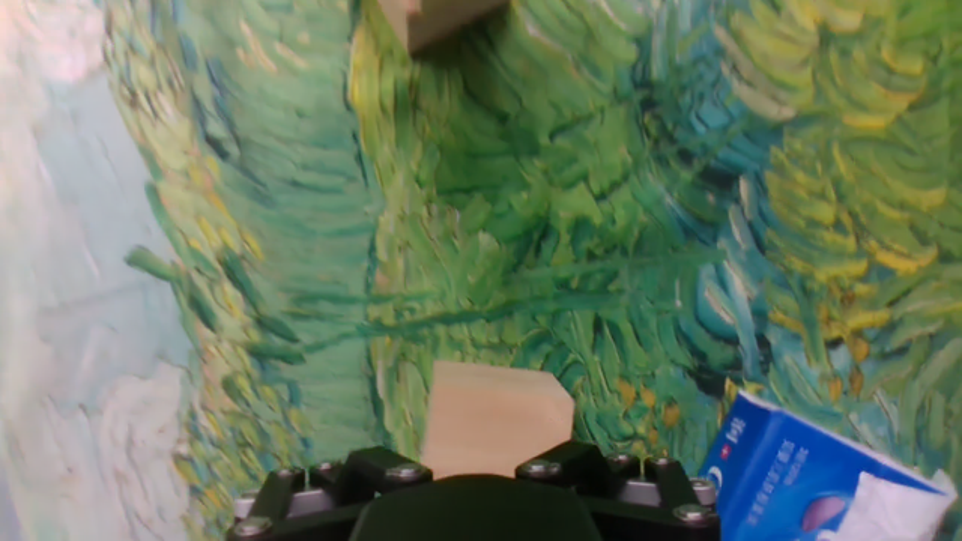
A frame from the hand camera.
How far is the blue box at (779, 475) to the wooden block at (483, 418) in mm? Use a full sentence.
The distance of the blue box at (779, 475) from the wooden block at (483, 418) is about 139 millimetres.
